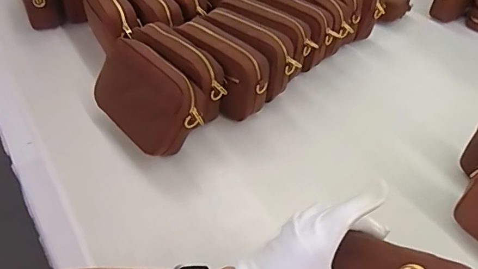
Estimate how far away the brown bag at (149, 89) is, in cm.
65.1
